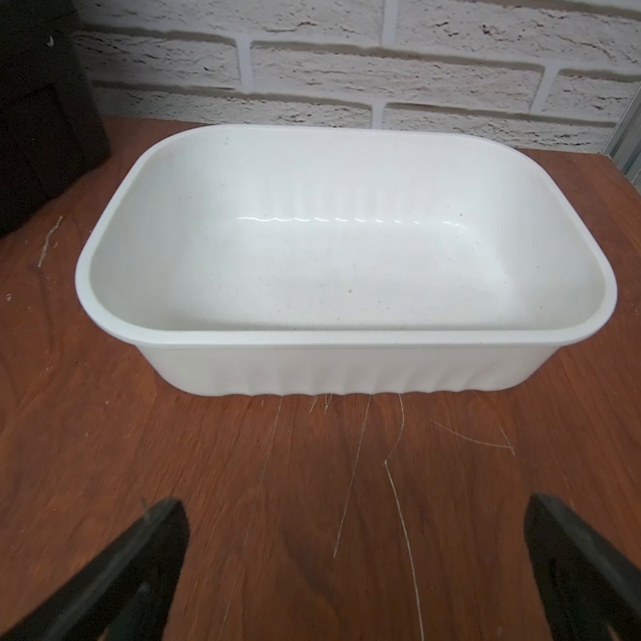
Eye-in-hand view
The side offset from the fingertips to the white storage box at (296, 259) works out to 4.6cm left.
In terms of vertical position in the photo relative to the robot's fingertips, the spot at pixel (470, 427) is further up.
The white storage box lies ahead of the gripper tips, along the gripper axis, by 17.9cm.
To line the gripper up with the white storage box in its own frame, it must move 0.8cm up.
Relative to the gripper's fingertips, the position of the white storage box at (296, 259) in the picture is higher.
